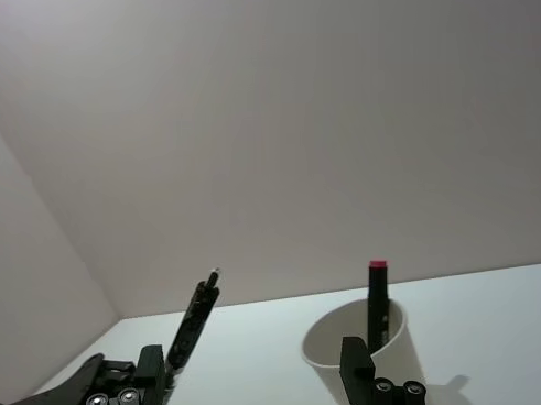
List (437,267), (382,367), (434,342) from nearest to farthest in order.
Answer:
(382,367) → (434,342) → (437,267)

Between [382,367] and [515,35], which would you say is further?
[515,35]

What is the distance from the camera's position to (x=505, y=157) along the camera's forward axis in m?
0.481

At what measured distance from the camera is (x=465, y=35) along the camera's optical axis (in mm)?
446

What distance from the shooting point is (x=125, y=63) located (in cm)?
64.9

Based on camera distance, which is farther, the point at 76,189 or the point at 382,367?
the point at 76,189

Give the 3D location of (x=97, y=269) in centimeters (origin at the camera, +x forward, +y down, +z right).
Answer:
(96.1, 15.2, -39.6)

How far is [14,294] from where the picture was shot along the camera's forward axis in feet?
2.691

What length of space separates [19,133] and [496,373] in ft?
2.952

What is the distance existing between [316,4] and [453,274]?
1.215 feet

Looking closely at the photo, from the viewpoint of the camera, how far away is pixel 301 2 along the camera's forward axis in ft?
1.642

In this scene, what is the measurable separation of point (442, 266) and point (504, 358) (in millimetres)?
173

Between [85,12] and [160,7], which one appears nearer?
[160,7]

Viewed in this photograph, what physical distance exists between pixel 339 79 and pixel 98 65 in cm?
38.9

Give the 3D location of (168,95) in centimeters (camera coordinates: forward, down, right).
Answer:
(64.2, -15.9, -15.2)

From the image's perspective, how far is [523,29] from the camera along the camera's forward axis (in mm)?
423

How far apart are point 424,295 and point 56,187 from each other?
736 millimetres

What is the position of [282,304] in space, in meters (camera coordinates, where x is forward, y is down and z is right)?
(0.713, 0.169, 0.019)

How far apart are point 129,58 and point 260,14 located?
0.229 meters

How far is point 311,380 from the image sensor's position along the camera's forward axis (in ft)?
1.651

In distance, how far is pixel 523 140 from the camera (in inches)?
18.32

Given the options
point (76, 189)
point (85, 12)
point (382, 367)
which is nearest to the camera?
point (382, 367)

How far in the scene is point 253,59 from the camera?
558 millimetres
